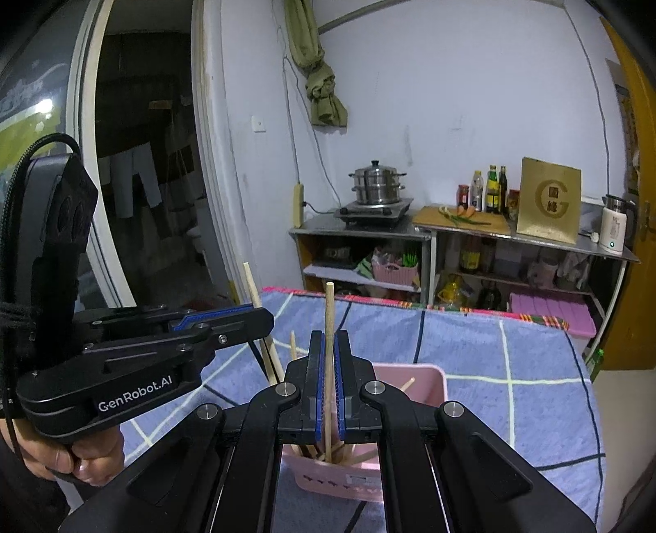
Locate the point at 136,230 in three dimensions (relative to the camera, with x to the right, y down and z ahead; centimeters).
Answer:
(-229.9, -54.6, 238.3)

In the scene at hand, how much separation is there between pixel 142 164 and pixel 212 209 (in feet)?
5.317

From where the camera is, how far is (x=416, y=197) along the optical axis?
54.46 inches

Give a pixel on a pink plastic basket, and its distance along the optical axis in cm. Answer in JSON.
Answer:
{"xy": [431, 379], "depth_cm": 20.8}

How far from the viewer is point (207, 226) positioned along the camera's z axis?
5.607ft

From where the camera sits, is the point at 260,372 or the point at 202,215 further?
the point at 202,215

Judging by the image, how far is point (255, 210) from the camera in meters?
1.140

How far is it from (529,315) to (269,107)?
1.370 meters

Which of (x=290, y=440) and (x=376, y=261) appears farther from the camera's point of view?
(x=376, y=261)

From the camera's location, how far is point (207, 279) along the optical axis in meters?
2.536

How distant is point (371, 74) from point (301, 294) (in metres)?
1.421

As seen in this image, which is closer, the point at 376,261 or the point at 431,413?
the point at 431,413

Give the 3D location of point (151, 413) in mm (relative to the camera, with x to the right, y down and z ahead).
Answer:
(-308, 243, 316)

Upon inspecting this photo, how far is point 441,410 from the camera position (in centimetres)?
6.4

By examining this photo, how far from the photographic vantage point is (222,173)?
3.343 ft

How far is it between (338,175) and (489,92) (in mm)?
1127

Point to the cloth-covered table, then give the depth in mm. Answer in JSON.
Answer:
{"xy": [512, 352], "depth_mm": 340}

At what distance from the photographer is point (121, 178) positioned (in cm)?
172.9

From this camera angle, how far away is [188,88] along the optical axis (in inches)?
60.23
